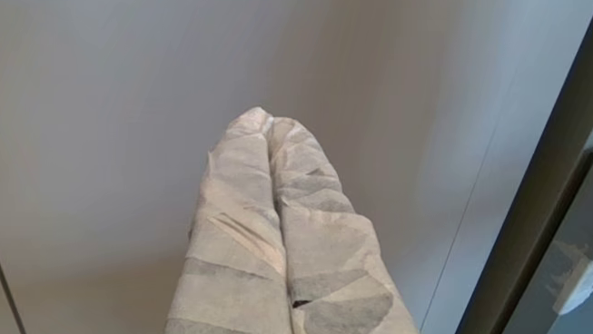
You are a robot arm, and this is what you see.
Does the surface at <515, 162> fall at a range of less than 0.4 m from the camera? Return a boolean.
false

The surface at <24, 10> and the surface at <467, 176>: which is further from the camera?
the surface at <467, 176>

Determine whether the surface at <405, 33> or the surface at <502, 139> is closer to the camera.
the surface at <405, 33>

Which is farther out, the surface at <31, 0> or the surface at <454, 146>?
the surface at <454, 146>

